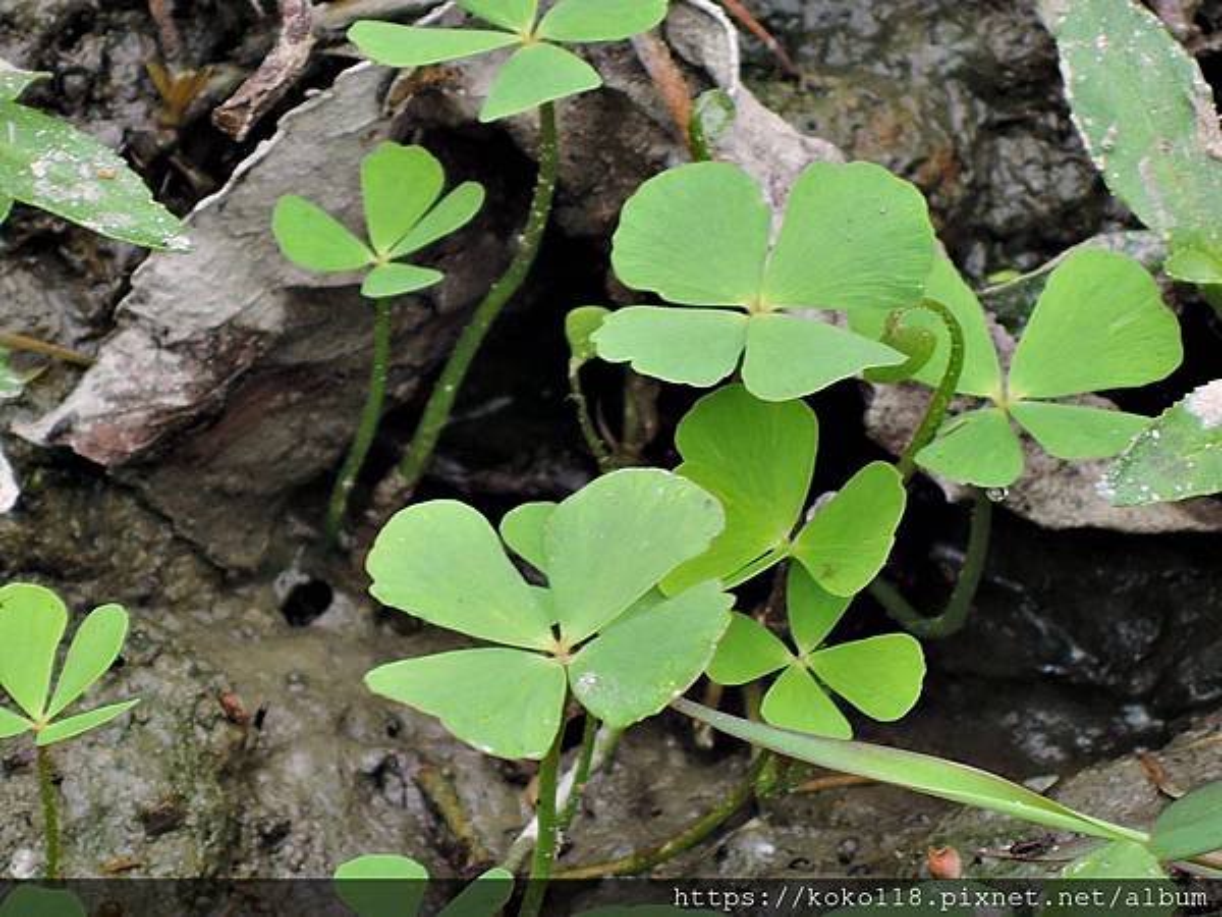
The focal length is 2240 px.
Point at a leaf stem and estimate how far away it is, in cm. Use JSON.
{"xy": [485, 310], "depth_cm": 20.7}
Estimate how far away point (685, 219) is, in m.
0.185
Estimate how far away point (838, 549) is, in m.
0.179
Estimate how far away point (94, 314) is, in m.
0.213
